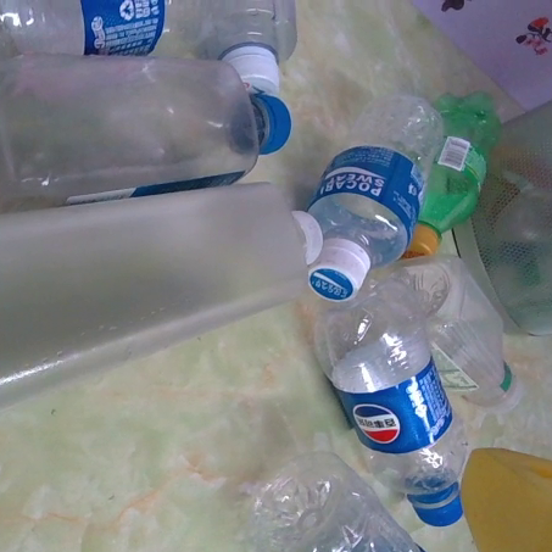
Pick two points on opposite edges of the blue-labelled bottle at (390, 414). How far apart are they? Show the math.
Real size ≈ 5.2 cm
Edge pixels: (357, 430), (443, 390)
Size in pixels = sqrt((443 - 357)^2 + (430 - 390)^2) = 95 px
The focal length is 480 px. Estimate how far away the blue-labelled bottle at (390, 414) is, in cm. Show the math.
Distance = focal length * real size / size in pixels = 480 * 5.2 / 95 = 26.3 cm
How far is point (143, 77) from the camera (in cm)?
17.8
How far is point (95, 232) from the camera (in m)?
0.154
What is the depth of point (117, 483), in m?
0.198
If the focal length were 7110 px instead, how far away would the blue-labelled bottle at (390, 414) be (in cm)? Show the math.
Distance = focal length * real size / size in pixels = 7110 * 5.2 / 95 = 389.2 cm
